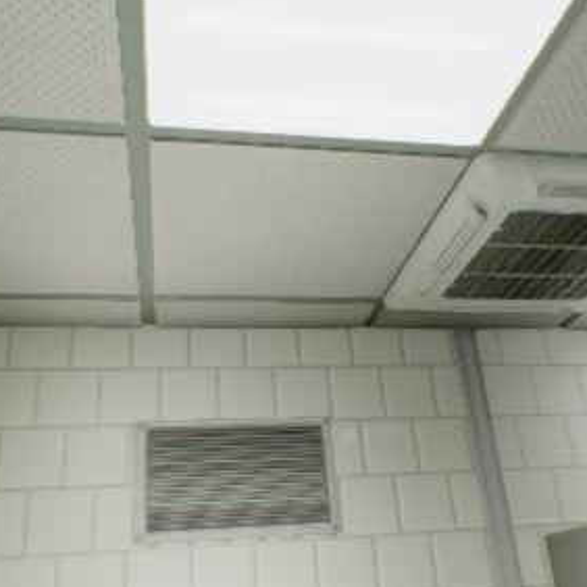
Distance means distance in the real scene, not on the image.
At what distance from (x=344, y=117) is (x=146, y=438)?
159 centimetres

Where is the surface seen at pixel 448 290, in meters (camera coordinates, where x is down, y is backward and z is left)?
(0.00, -2.68, -0.63)

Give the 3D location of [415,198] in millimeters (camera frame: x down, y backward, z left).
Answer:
(-303, -2211, -403)

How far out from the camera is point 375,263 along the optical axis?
2585 millimetres

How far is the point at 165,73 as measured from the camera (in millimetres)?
1661

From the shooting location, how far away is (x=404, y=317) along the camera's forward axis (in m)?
3.07

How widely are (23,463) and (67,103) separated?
1.54 meters

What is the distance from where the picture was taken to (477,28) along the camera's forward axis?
160 centimetres

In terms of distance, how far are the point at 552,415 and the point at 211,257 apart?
5.96 ft

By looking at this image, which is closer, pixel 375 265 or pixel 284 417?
pixel 375 265

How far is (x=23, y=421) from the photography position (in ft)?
8.84

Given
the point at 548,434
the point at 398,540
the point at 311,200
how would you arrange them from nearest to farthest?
the point at 311,200 < the point at 398,540 < the point at 548,434

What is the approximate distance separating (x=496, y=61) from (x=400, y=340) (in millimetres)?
1673

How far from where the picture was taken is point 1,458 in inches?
103

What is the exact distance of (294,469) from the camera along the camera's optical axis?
2779 mm

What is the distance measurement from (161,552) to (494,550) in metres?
1.38

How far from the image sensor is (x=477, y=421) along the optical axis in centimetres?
299

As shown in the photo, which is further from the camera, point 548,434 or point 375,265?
point 548,434

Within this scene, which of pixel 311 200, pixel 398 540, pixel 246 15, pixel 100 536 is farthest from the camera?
pixel 398 540

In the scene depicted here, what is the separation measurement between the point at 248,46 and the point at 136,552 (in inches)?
75.1

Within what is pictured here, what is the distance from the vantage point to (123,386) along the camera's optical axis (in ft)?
9.29

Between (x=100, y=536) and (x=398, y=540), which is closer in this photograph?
(x=100, y=536)

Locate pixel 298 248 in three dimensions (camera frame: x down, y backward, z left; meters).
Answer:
(-0.15, -2.45, -0.02)
